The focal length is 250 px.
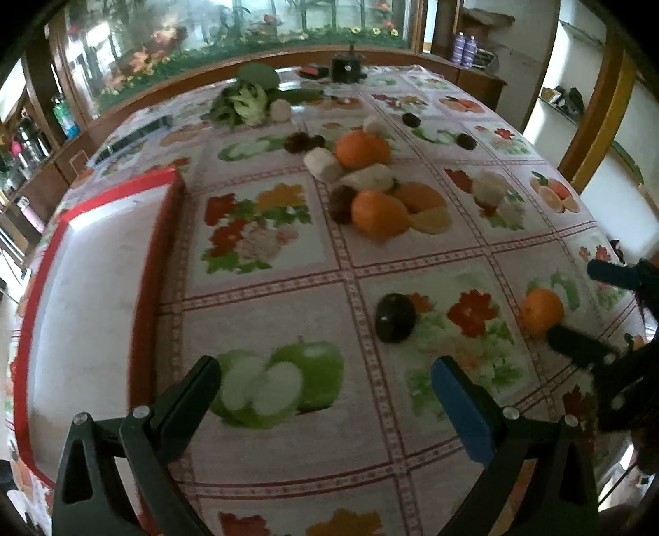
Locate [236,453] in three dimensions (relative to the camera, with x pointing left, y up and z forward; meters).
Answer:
(0.050, -0.093, 0.111)

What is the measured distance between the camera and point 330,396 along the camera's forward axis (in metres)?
0.129

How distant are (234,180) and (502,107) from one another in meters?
1.730

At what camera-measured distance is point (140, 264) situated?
0.561 ft

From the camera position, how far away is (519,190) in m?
0.220

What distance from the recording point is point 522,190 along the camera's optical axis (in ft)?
0.720

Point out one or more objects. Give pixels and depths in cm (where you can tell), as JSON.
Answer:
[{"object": "dark round fruit", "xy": [395, 317], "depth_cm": 13.7}, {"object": "red-rimmed white tray", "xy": [91, 288]}]

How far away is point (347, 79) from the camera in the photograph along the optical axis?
0.377m

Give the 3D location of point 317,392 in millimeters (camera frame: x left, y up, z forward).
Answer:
(5, -59, 130)

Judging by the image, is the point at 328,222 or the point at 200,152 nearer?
the point at 328,222

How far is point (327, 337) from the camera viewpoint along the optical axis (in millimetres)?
146

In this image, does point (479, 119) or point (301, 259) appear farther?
point (479, 119)

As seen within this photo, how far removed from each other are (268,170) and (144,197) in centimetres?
13.9

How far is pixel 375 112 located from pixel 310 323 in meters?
0.320

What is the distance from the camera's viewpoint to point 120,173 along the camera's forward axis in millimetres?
257

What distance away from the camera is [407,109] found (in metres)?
0.316

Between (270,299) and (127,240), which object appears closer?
(270,299)

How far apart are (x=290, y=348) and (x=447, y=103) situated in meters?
0.474
